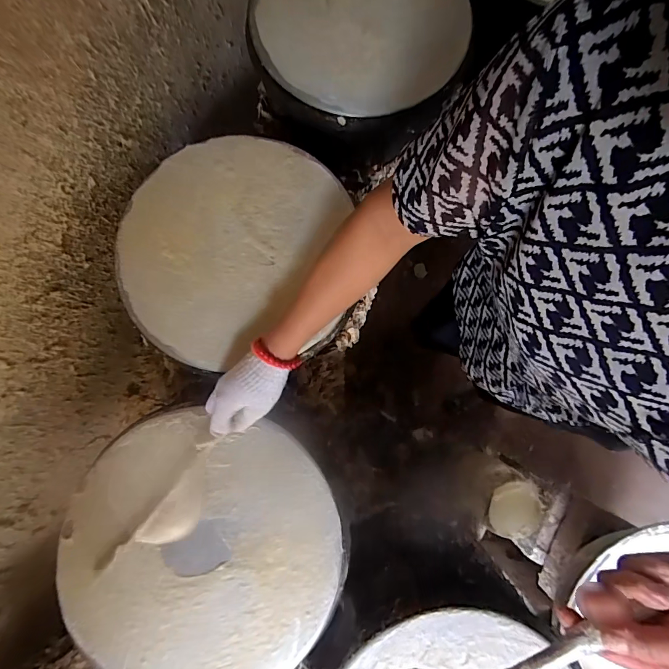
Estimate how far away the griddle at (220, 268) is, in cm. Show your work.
Opposite edges: (291, 145), (157, 348)
Real size ≈ 36.9 cm
Apparent size = sqrt((291 - 157)^2 + (348 - 145)^2) = 243 px
Focal length ≈ 370 px
Depth = focal length * real size / apparent size = 370 * 36.9 / 243 = 56.2 cm
